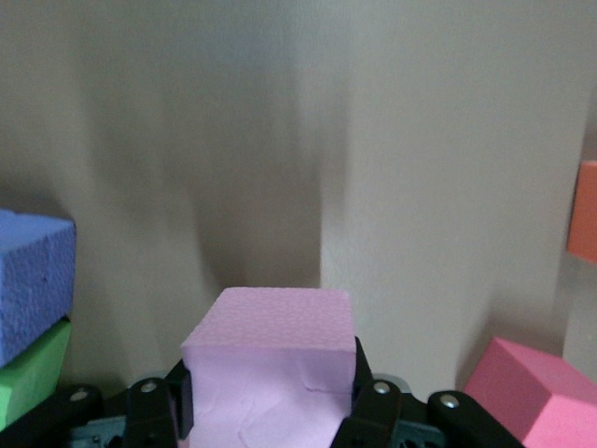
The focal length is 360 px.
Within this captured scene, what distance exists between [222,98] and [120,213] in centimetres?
9.0

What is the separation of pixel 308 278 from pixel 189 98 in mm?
127

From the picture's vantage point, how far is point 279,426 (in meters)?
0.122

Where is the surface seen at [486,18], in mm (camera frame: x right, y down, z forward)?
(103, -116, 199)

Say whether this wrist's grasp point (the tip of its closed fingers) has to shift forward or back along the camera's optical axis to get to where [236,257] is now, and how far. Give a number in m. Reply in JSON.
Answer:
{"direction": "forward", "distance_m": 0.060}

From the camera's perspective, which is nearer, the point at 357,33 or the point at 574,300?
the point at 357,33

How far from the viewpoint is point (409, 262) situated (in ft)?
0.766

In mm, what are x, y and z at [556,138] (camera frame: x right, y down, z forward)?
(156, -54, 218)

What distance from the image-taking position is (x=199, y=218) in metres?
0.217

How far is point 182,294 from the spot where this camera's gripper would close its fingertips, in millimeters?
93

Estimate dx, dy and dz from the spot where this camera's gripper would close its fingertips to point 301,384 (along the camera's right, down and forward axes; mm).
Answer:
(10, -11, -45)

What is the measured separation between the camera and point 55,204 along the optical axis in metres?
0.209

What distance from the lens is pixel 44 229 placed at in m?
0.194

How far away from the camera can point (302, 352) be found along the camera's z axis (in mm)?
117

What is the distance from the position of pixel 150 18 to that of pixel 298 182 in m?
0.117

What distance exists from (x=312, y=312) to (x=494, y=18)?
190 millimetres

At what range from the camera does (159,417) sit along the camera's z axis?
92 millimetres

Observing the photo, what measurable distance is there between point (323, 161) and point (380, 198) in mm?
42

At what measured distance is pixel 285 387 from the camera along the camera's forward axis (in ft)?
0.393

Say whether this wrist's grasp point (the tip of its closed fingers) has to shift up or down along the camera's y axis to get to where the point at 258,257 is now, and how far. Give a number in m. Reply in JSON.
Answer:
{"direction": "up", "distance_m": 0.044}

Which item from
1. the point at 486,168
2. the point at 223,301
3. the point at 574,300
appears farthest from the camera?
the point at 574,300

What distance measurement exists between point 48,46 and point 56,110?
0.105 feet

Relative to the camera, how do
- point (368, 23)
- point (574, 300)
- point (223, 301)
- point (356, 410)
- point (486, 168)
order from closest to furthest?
point (356, 410) < point (223, 301) < point (368, 23) < point (486, 168) < point (574, 300)

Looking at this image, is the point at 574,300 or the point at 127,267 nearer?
the point at 127,267

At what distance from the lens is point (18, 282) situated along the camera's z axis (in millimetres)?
170

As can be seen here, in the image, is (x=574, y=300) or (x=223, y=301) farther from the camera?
(x=574, y=300)

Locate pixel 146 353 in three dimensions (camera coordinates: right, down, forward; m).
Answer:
(-0.102, 0.083, 0.238)
